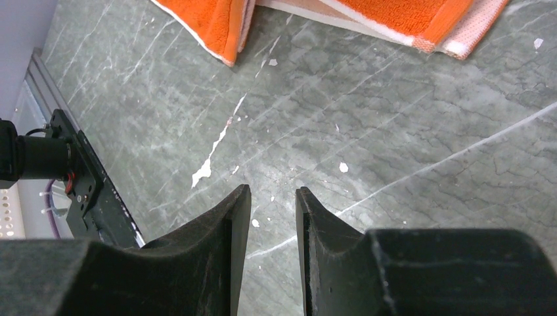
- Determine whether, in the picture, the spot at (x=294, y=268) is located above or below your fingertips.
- The spot at (x=294, y=268) appears below the fingertips in the picture.
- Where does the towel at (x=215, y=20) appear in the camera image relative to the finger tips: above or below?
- The towel at (x=215, y=20) appears above the finger tips in the camera image.
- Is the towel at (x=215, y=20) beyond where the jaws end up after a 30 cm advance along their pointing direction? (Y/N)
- N.
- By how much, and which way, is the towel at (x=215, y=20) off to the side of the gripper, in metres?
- Maybe 0.060 m left.
